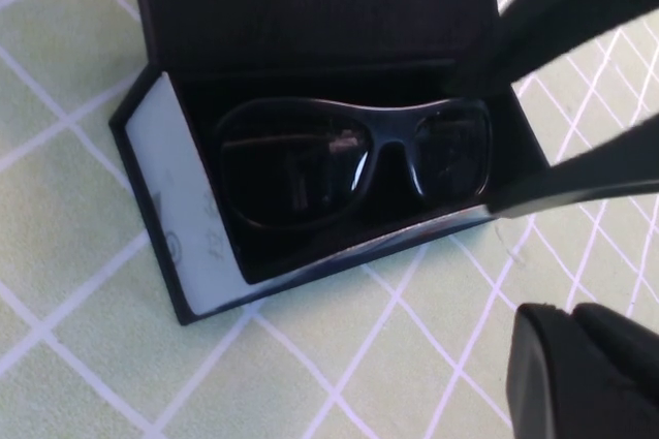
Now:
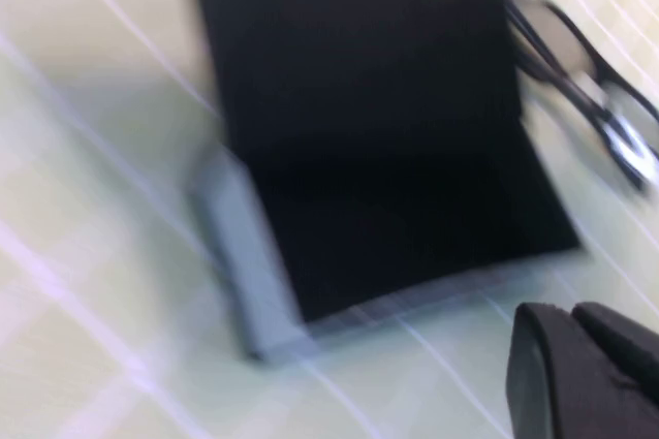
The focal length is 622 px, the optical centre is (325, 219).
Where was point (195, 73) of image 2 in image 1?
out of view
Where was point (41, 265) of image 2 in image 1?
out of view
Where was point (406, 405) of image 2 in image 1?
[396, 357]
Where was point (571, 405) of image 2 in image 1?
on the gripper
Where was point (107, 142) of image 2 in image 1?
[44, 55]
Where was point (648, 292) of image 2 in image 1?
[629, 235]
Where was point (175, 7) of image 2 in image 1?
out of view
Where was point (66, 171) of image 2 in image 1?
out of view
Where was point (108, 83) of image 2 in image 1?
out of view
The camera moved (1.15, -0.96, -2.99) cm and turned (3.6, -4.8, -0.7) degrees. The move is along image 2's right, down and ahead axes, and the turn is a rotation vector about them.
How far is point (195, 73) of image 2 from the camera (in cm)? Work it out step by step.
In image 1: out of view, so can't triangulate
Depth by eye ≈ 25.6 cm
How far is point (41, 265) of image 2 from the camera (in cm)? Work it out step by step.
In image 1: out of view, so can't triangulate
Depth by eye ≈ 19.7 cm
